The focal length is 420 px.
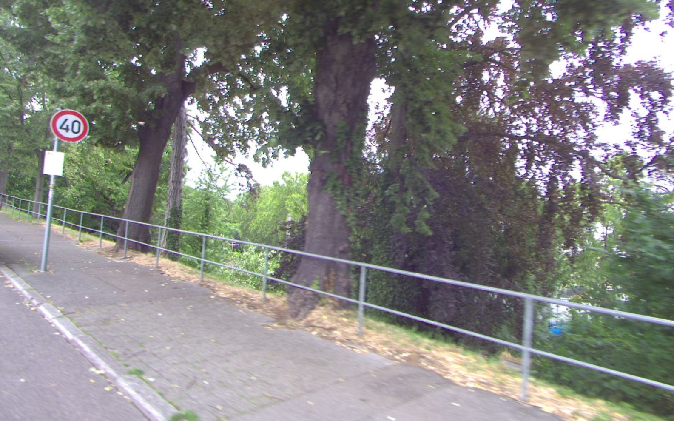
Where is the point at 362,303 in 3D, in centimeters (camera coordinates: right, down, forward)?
(89, 312, 1443)

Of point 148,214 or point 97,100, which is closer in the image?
point 97,100

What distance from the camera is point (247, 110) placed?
6.47m

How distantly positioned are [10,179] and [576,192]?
40953mm

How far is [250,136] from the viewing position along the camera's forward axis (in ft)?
50.2

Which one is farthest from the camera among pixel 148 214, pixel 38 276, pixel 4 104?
pixel 4 104

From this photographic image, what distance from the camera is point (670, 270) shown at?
13.2ft

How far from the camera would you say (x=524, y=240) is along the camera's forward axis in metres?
14.1

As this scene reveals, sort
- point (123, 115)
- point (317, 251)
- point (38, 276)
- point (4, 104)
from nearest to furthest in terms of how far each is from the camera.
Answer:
1. point (317, 251)
2. point (38, 276)
3. point (123, 115)
4. point (4, 104)

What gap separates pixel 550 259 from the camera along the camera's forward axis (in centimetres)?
1322

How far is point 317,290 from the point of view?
18.9ft

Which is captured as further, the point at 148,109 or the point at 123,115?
the point at 148,109

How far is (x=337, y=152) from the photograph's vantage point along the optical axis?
19.8 ft

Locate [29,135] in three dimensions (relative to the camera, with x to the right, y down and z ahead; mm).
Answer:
(-13247, -3072, 18786)

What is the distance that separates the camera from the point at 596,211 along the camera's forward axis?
28.2 feet

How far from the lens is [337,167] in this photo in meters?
6.06

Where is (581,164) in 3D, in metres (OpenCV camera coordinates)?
(4.99, -0.90, 8.43)

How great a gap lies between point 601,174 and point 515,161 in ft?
8.68

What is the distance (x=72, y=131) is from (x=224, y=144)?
7.14 meters

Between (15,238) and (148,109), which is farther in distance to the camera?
(15,238)

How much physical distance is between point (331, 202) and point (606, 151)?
5939 millimetres

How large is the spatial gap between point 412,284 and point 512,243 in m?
3.88

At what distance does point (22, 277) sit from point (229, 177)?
28529mm
